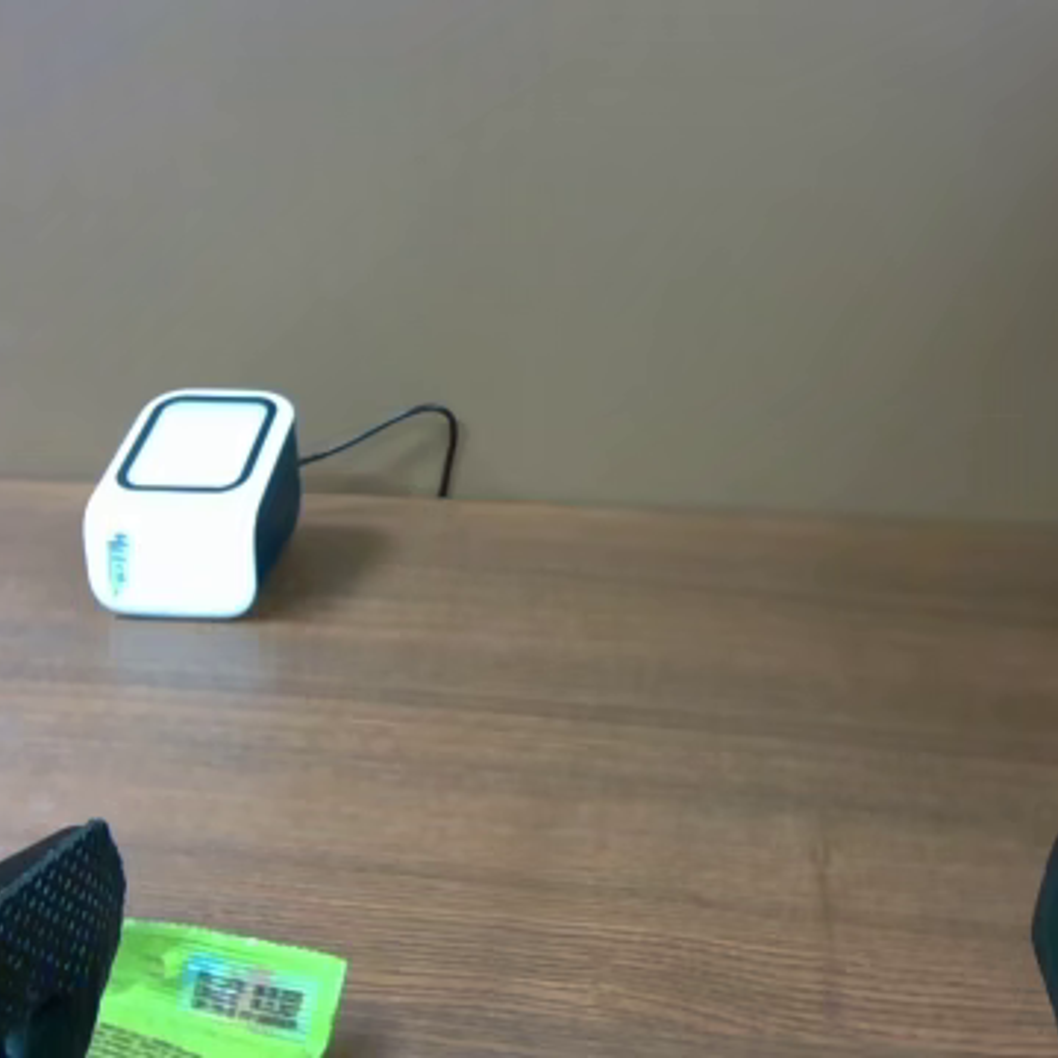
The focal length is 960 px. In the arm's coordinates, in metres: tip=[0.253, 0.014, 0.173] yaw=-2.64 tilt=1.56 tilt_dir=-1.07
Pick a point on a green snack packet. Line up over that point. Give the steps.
Green snack packet: at (213, 994)
Going straight down, the gripper lands: below the picture
Gap right in the picture ≈ -0.101 m
Gap up in the picture ≈ 0.113 m
Picture right, in the arm's axes = (cos(yaw), sin(yaw)) = (cos(-2.64), sin(-2.64)) = (-0.877, -0.481)
Picture up, in the arm's axes = (-sin(yaw), cos(yaw)) = (0.481, -0.877)
Move = gap right × picture right + gap up × picture up = -0.101 × (-0.877, -0.481) + 0.113 × (0.481, -0.877) = (0.143, -0.051) m
Target = tip + move = (0.253, 0.014) + (0.143, -0.051) = (0.396, -0.037) m
Length of the move = √(0.143² + (-0.051)²) = 0.152 m
Lined up already (within 0.02 m)? 0.152 ≥ 0.02, so no
